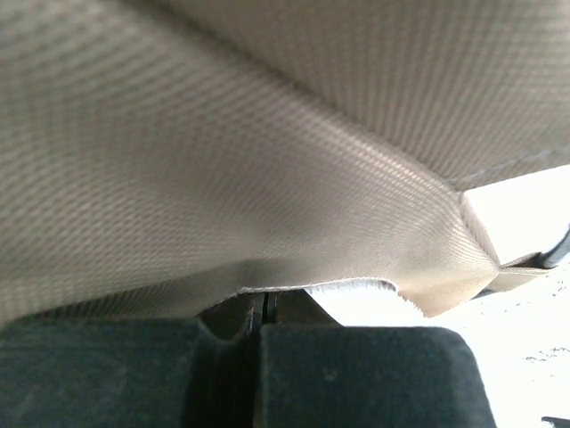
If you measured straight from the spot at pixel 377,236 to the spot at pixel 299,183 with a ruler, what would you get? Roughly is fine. 4 centimeters.
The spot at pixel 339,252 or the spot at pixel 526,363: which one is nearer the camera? The spot at pixel 339,252.
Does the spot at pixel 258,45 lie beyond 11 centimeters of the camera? No.
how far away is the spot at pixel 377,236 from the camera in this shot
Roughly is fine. 10 centimeters.
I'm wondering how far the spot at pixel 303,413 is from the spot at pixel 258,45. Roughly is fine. 5 centimeters.
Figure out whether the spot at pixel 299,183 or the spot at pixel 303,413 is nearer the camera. The spot at pixel 303,413.
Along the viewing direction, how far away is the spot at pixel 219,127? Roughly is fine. 6 centimeters.
